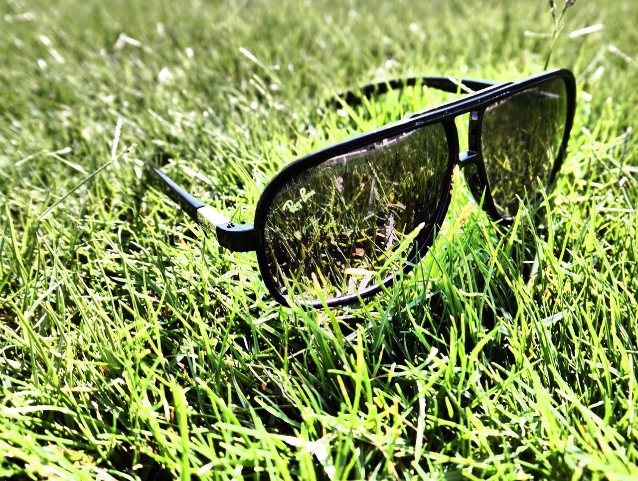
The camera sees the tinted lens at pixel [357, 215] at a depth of 24 centimeters.
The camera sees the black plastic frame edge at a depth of 23 centimeters.
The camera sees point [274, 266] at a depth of 23 centimeters.
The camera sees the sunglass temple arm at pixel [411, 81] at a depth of 36 centimeters.
